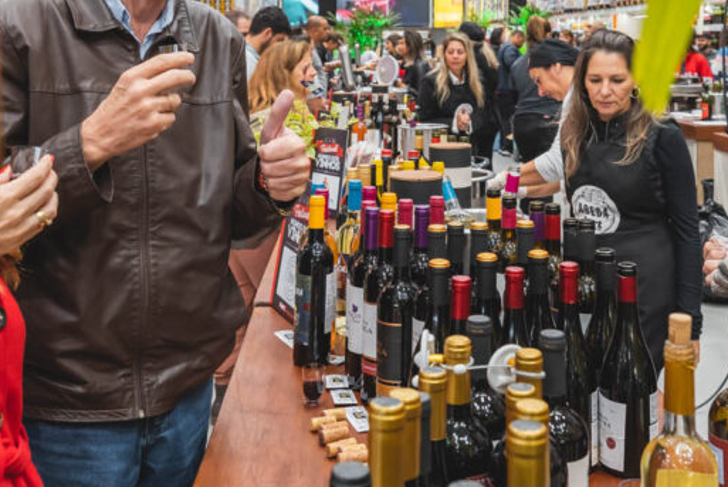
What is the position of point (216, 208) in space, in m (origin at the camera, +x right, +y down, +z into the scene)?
(-0.32, -0.08, 2.07)

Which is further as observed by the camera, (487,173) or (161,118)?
(487,173)

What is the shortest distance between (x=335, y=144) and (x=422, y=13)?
19.8 meters

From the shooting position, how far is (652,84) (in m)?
0.32

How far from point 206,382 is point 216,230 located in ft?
1.19

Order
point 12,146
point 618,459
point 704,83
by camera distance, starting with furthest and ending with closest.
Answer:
1. point 704,83
2. point 12,146
3. point 618,459

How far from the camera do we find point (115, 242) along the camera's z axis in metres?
1.94

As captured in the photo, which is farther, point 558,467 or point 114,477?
point 114,477

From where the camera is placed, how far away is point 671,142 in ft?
10.0

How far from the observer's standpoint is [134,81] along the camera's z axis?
1708 millimetres

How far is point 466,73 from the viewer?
8.03 meters

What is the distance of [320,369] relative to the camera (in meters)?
2.20

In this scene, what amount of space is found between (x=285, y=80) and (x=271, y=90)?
95mm

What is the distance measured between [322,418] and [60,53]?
3.05ft

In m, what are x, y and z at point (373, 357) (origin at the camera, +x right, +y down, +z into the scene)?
(0.02, 0.25, 2.02)

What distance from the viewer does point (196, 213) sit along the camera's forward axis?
202cm

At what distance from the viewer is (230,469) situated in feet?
5.48

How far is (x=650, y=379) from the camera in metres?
1.79

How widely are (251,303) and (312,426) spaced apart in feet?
2.71

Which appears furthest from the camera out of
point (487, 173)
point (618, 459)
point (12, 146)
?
point (487, 173)

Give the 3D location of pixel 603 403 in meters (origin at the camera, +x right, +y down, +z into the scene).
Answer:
(0.43, 0.28, 1.63)

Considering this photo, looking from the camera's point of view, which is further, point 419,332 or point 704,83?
point 704,83

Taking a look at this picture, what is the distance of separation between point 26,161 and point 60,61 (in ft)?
1.22
